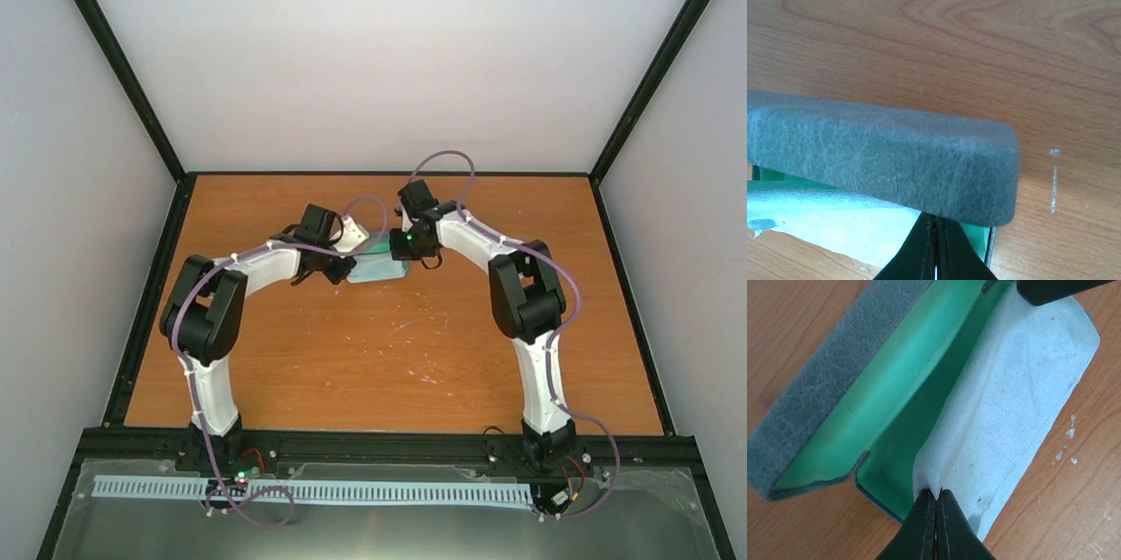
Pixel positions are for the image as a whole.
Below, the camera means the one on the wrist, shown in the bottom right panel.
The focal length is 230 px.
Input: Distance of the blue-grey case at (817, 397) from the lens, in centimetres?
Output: 7 centimetres
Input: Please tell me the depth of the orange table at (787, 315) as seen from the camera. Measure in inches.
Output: 7 inches
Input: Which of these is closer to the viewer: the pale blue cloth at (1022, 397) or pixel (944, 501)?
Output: pixel (944, 501)
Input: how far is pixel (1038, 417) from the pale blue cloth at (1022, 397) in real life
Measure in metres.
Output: 0.02 metres
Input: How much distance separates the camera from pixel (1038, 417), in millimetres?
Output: 133 millimetres
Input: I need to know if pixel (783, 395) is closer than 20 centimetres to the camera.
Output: yes
